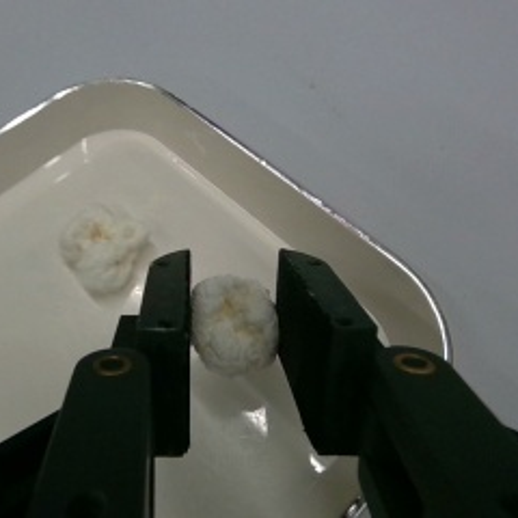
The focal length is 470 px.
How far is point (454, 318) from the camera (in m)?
0.130
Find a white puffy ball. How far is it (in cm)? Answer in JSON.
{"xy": [234, 322], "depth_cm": 9.1}
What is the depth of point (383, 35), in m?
0.194
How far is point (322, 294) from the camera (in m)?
0.080
